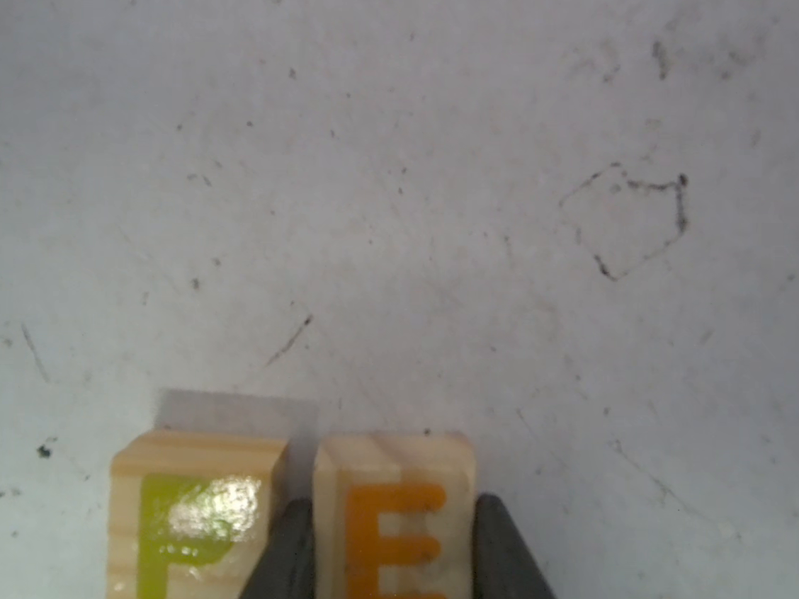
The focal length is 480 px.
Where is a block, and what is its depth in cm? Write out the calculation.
Pixel: (392, 485)
Edges: (316, 537), (472, 537)
Size in pixels = 472 - 316 = 156 px
Real size ≈ 2.8 cm
Distance from the camera = focal length · real size / size in pixels = 480 · 2.8 / 156 = 8.6 cm
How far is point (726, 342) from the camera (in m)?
0.097
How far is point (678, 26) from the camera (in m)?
0.097
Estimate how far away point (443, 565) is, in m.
0.084
